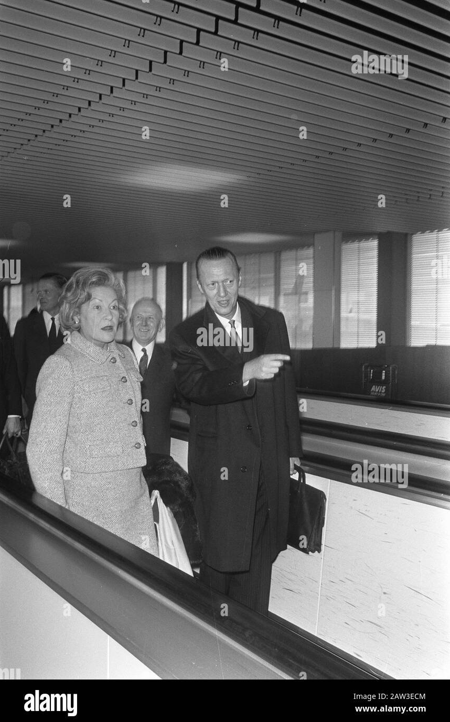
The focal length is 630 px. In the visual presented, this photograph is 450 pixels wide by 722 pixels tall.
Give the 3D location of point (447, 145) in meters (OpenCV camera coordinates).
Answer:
(2.55, -2.47, 7.20)

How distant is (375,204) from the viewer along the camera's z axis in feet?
32.6

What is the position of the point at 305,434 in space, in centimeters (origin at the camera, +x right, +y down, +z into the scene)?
(38, 34, 293)

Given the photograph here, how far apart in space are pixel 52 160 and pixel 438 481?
6457 mm

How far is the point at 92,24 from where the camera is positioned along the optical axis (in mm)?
4188

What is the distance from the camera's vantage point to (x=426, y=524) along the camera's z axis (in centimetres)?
227

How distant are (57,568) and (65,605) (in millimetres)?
90

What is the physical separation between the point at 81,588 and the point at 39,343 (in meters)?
3.25

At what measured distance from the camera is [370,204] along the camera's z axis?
9.93 metres

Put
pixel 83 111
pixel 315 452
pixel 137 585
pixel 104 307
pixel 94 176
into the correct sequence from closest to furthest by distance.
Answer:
pixel 137 585 → pixel 104 307 → pixel 315 452 → pixel 83 111 → pixel 94 176

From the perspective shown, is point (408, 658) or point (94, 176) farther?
point (94, 176)

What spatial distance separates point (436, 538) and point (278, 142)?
557 centimetres

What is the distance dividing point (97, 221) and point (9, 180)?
2.96 m

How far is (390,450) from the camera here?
2529 mm

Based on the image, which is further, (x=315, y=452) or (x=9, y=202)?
(x=9, y=202)

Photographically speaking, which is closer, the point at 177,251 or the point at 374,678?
the point at 374,678

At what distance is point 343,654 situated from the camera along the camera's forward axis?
2695 mm

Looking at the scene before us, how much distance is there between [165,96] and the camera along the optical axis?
5532mm

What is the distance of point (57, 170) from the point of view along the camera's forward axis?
7774 millimetres

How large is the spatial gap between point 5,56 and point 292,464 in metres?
3.95

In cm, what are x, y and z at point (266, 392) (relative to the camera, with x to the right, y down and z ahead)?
(16, 12, 235)

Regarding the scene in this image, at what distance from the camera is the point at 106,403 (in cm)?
192

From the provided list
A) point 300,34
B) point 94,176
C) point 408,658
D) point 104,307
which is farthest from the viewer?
point 94,176
